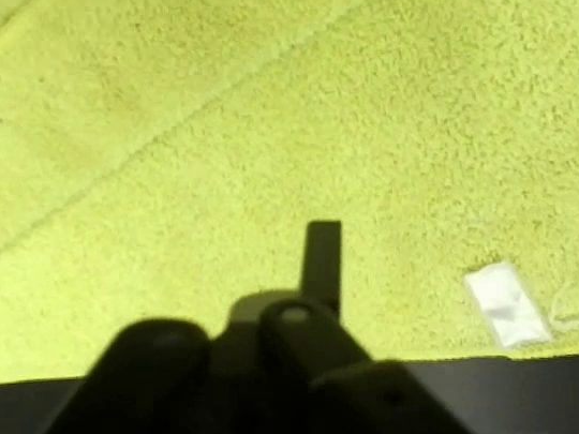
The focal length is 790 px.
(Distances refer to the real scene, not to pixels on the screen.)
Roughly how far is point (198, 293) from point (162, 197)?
41mm

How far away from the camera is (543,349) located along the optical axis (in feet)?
0.931

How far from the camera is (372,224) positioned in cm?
27.3

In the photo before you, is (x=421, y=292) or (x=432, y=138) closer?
(x=432, y=138)

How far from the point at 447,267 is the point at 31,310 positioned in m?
0.170

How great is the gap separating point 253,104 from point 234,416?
0.157 m

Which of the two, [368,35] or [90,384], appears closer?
[90,384]

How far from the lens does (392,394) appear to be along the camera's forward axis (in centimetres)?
9.6

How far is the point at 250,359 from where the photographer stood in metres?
0.121

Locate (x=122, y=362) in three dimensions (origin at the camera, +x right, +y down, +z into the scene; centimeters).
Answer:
(-2.3, 2.0, 11.2)

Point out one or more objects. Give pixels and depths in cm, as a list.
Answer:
- towel (299, 120): 25.9 cm

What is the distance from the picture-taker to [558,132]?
0.243 metres

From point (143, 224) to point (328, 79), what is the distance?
0.303ft

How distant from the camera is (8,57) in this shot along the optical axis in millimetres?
272

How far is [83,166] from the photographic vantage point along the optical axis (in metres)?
0.287

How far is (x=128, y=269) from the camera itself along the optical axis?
306mm

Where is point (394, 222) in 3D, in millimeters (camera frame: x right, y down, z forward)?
(36, 2, 271)

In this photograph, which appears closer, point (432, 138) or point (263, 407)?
point (263, 407)
